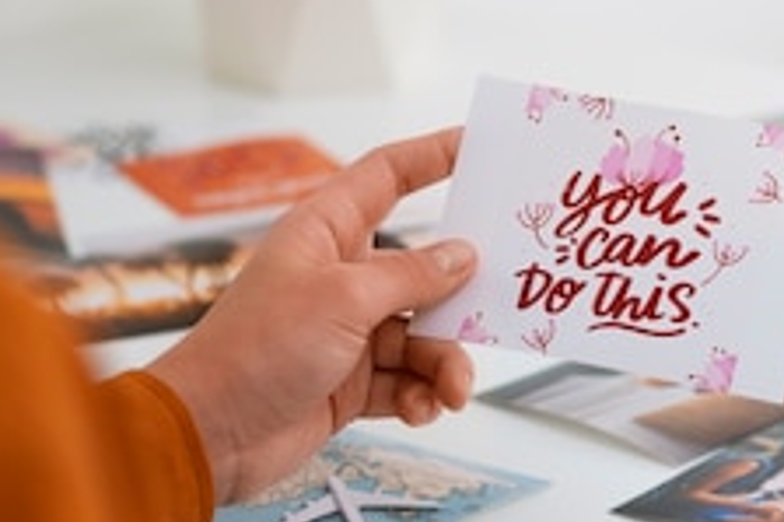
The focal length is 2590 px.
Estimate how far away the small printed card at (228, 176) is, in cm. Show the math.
Endpoints: (132, 185), (339, 164)
Real size: about 12.7 cm
Apparent size = sqrt((339 - 132)^2 + (185 - 164)^2) = 208 px
Depth = focal length * real size / apparent size = 2590 * 12.7 / 208 = 158.1 cm
